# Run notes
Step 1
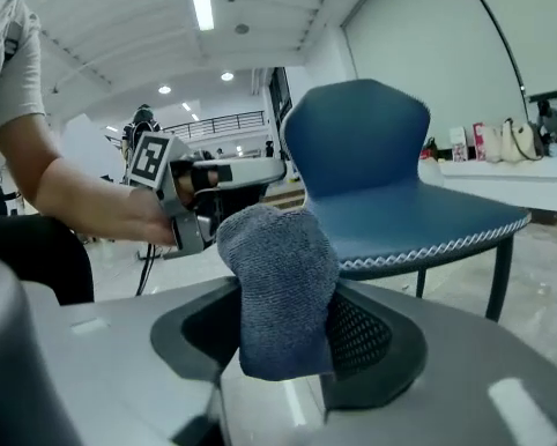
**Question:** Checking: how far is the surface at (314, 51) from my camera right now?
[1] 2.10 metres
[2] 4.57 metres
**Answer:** [1] 2.10 metres

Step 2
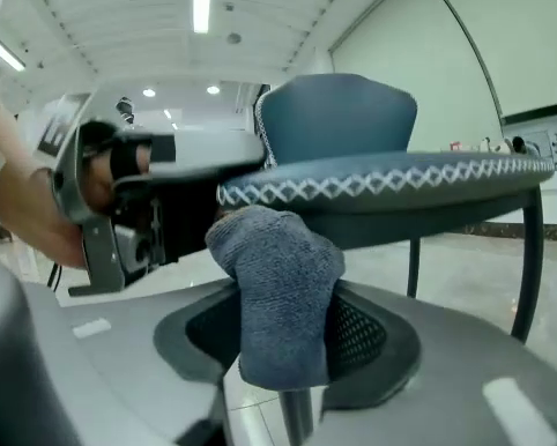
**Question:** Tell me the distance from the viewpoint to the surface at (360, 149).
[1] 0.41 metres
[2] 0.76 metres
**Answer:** [1] 0.41 metres

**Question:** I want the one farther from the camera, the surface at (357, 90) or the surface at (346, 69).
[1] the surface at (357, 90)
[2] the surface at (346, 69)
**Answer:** [2] the surface at (346, 69)

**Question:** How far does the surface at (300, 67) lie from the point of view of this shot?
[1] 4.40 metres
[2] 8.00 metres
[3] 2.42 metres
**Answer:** [3] 2.42 metres

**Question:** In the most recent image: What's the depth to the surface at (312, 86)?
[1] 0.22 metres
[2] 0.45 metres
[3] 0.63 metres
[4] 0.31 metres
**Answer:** [2] 0.45 metres

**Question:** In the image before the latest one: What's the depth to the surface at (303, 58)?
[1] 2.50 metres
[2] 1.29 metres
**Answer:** [1] 2.50 metres

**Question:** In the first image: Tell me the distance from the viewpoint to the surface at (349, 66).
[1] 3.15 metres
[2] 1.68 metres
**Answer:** [2] 1.68 metres

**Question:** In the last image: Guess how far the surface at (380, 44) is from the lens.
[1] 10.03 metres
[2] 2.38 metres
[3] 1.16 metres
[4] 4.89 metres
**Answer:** [3] 1.16 metres

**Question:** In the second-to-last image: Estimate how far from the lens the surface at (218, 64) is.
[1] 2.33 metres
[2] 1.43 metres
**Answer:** [1] 2.33 metres

